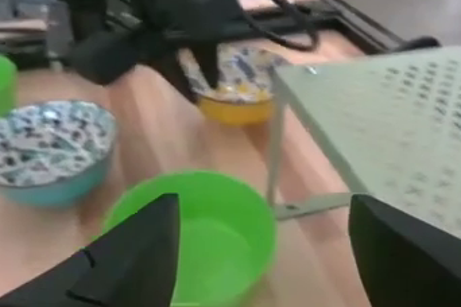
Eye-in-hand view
the green bowl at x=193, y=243 sideways distance from gripper:
Left: 35 mm.
Tool tip up/down in camera frame to the green bowl:
Down.
lens-to-green bowl distance:
343 mm.
